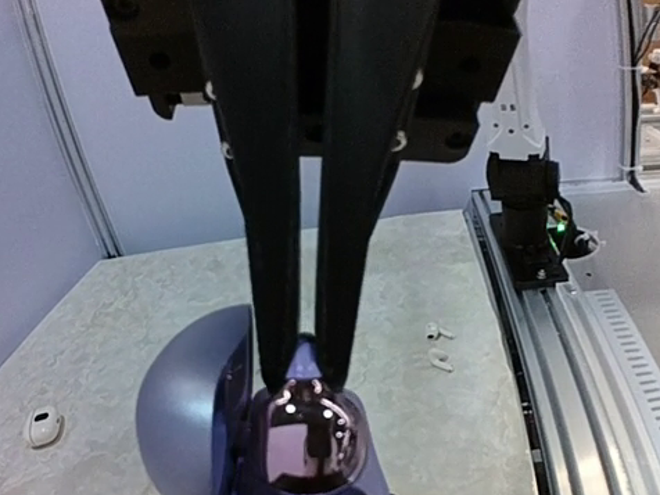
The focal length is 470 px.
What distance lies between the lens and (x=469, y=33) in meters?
0.105

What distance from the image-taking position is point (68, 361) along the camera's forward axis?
1.878ft

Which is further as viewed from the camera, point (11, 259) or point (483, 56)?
point (11, 259)

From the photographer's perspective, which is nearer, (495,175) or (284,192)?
(284,192)

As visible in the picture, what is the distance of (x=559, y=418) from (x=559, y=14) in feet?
1.995

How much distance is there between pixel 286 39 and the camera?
0.075m

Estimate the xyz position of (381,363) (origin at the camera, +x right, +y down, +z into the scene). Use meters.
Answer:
(0.053, 0.116, 0.461)

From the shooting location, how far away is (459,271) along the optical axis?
1.916 ft

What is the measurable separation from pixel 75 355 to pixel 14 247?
255mm

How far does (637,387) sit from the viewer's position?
13.72 inches

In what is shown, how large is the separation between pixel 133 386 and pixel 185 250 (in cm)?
36.1

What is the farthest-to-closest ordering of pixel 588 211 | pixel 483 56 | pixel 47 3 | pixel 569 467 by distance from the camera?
pixel 47 3
pixel 588 211
pixel 569 467
pixel 483 56

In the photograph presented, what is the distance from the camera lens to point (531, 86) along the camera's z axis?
0.449 metres

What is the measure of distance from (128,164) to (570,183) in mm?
822

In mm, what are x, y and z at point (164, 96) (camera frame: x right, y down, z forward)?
(-47, -44, 125)

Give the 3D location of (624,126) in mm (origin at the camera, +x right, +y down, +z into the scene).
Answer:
(501, -209, 681)

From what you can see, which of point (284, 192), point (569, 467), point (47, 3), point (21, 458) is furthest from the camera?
point (47, 3)

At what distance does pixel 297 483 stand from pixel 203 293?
0.632 m

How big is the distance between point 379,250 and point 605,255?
1.039 ft

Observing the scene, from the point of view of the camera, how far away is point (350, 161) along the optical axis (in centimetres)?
7.5

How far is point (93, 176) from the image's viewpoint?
880mm

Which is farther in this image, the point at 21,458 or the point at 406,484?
the point at 21,458

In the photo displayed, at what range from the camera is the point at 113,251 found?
0.936 m
